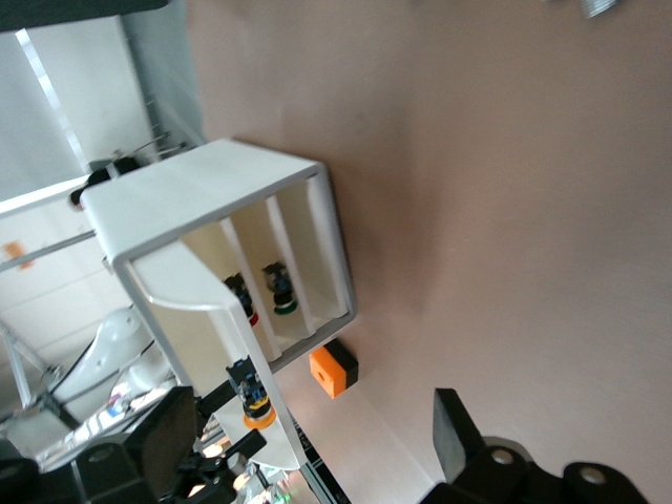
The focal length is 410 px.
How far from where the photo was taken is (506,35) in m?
0.29

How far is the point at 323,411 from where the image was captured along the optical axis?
45.08 inches

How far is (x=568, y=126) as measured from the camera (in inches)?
11.15

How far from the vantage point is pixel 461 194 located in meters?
0.39

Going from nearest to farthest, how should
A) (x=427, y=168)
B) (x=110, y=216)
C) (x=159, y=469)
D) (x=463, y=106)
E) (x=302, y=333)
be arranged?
(x=159, y=469) → (x=463, y=106) → (x=427, y=168) → (x=110, y=216) → (x=302, y=333)

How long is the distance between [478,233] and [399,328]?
243 millimetres

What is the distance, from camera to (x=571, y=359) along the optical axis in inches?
14.53

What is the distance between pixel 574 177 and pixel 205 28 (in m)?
0.65

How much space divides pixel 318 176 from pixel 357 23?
0.20 metres

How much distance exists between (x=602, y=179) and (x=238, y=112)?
0.61 meters

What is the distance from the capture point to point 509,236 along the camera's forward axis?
0.36m

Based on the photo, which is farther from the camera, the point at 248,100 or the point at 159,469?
the point at 248,100

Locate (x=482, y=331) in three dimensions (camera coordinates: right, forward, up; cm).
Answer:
(15.9, 45.2, -8.3)

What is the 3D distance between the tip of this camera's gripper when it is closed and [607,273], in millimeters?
262

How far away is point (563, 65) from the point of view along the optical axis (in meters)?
0.27

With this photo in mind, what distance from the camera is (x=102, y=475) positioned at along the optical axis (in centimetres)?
9.6

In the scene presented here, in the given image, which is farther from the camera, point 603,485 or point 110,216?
point 110,216

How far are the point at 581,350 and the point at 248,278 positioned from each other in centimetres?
39.2

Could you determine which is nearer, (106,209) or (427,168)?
(427,168)

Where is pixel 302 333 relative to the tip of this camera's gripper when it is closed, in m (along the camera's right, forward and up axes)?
(-0.049, 0.500, -0.063)

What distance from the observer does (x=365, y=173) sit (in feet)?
1.64

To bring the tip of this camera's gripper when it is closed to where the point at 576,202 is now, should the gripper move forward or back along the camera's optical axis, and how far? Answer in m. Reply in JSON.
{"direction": "forward", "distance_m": 0.137}

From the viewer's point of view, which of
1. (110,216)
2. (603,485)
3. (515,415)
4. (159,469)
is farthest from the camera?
(110,216)

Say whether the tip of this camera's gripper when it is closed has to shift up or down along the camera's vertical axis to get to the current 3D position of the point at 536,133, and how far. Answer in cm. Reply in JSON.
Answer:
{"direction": "up", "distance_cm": 15.5}

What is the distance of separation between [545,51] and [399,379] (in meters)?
0.53

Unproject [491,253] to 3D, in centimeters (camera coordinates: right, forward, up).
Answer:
(14.7, 39.1, 0.3)

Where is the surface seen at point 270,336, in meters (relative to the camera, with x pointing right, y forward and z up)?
(-0.104, 0.612, -0.120)
